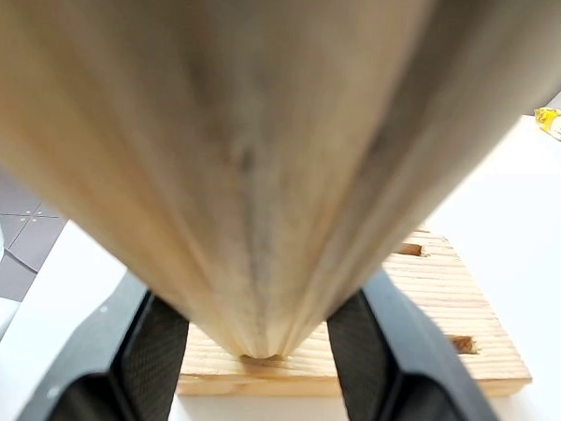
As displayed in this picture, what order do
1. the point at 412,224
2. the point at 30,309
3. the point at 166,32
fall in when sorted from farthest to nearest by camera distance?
1. the point at 30,309
2. the point at 412,224
3. the point at 166,32

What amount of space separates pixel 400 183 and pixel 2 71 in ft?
0.176

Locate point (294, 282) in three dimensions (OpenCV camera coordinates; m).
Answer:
(0.003, 0.015, 0.060)

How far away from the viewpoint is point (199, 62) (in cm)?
3.3

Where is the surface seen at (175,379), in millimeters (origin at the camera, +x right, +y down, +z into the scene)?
(-28, 45, 73)

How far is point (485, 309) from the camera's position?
0.169 m

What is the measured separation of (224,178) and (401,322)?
0.047 meters

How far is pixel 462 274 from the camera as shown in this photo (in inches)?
7.28

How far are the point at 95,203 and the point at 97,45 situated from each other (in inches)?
0.87

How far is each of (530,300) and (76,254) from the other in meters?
0.369

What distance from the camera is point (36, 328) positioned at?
0.548 ft

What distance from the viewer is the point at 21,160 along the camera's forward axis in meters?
0.038

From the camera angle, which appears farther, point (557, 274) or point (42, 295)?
point (557, 274)

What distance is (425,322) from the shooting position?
6.0cm

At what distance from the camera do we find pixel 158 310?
65 mm

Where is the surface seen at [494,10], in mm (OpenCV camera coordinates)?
(23, -21, 32)

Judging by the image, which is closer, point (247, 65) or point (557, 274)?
point (247, 65)

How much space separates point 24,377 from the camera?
5.78 inches

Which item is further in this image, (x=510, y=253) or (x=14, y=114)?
(x=510, y=253)

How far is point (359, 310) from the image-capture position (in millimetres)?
65

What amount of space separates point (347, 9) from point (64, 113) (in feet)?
0.114

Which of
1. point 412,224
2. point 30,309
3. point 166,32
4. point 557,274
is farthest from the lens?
point 557,274
